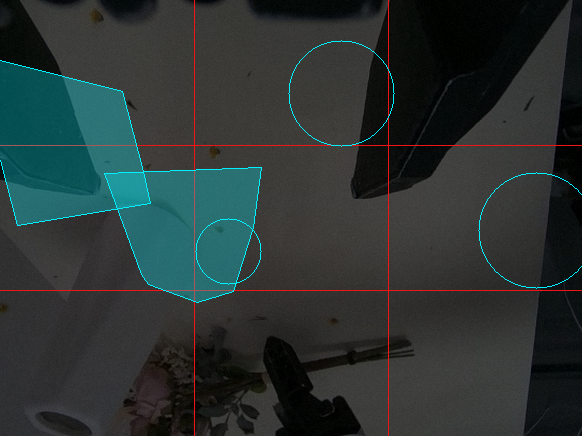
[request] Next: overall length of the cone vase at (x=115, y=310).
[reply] 15.2 centimetres
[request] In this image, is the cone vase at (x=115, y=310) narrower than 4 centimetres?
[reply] No
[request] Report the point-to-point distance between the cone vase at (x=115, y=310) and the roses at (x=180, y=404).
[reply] 20.6 centimetres
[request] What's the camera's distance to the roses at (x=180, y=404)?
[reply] 41.1 centimetres
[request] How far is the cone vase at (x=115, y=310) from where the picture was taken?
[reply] 24.6 centimetres
